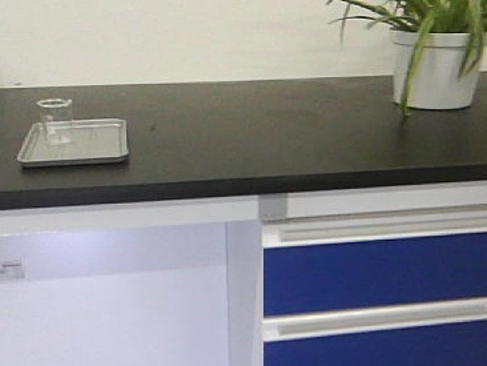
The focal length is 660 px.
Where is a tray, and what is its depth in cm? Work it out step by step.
Location: (97, 140)
Opposite edges: (23, 145), (125, 139)
Size in pixels = √((125 - 23)² + (145 - 139)²) = 102 px
True size ≈ 14.9 cm
Depth = focal length · true size / size in pixels = 660 · 14.9 / 102 = 96.4 cm
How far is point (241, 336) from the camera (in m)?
1.166
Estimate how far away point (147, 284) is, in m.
1.301
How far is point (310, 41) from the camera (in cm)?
152.9
